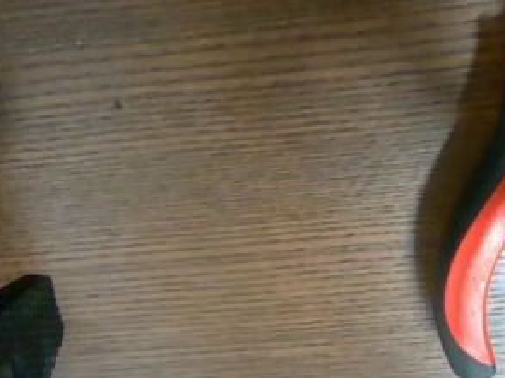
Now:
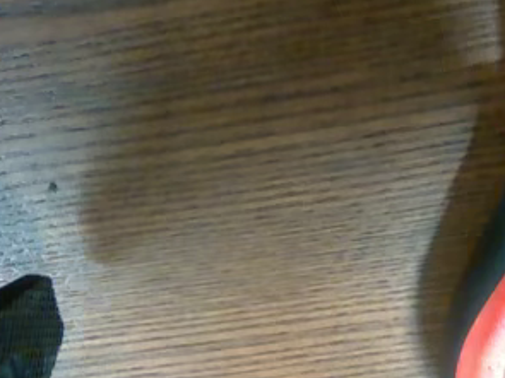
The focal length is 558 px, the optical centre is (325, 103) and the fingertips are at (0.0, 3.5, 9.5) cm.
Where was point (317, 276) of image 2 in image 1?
[332, 198]
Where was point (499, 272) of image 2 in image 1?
[485, 203]
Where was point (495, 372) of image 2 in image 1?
[478, 293]
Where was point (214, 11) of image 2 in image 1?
out of view
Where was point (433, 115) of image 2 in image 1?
[440, 60]
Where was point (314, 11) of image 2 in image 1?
out of view
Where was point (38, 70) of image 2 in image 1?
[117, 3]
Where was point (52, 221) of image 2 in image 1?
[113, 136]
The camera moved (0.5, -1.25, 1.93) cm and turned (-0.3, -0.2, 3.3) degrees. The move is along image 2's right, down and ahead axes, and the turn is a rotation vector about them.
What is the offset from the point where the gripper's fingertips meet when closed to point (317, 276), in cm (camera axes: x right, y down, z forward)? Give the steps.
In image 1: (332, 198)
Lens distortion: small
With the camera's turn undone = (332, 198) rotated by (0.3, 0.2, -3.3) degrees = (339, 194)
Shift in y = 194 - 276 = -82 px
Pixels from centre = 194 - 103 = 91 px
Depth = (focal length * move down - pixels from centre * move ahead) / shift = (558 * (-1.25) - 91 * 1.93) / (-82) = (-697.5 - 175.63) / (-82) = -873.13 / (-82) = 10.6 cm
Right of the camera = (x - centre x) * depth / focal length = (317 - 325) * 10.6 / 558 = -0.2 cm
Down from the camera = (y - centre y) * depth / focal length = (276 - 103) * 10.6 / 558 = 3.3 cm
From the fingertips = (right, down, depth) - fingertips = (-0.2, 3.3, 10.6) - (0.0, 3.5, 9.5) = (-0.2, -0.2, 1.1) cm
Between the fingers? maybe
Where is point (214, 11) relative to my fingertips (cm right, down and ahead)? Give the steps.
In image 1: out of view, so can't triangulate
Depth by eye: about 8.5 cm
Right of the camera = (x - centre x) * depth / focal length = (214 - 325) * 8.5 / 558 = -1.7 cm
Down from the camera = (y - centre y) * depth / focal length = (11 - 103) * 8.5 / 558 = -1.4 cm
From the fingertips = (right, down, depth) - fingertips = (-1.7, -1.4, 8.5) - (0.0, 3.5, 9.5) = (-1.7, -4.9, -1.0) cm
Between the fingers? no
